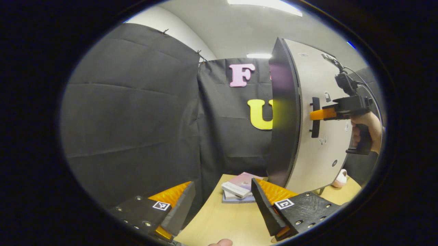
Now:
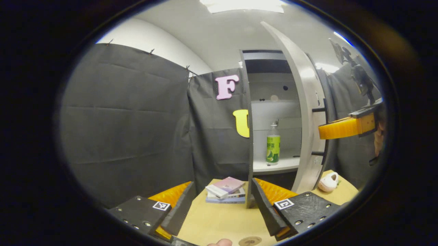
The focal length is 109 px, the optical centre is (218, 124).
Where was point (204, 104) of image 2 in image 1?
[216, 91]
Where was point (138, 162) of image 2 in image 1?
[137, 153]
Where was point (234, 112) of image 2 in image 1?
[249, 102]
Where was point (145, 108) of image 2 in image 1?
[151, 88]
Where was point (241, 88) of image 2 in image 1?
[256, 77]
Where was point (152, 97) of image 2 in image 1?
[160, 77]
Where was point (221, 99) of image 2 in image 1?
[235, 86]
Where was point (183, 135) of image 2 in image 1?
[190, 123]
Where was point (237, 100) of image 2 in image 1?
[252, 89]
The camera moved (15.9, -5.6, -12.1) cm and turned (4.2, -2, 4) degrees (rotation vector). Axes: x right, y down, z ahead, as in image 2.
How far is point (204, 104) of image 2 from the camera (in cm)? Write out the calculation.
Match in image 1: (216, 91)
Lens distortion: too large to triangulate
Estimated depth ≈ 128.0 cm
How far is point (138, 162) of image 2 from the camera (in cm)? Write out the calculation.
Match in image 1: (137, 153)
Lens distortion: too large to triangulate
Estimated depth ≈ 63.3 cm
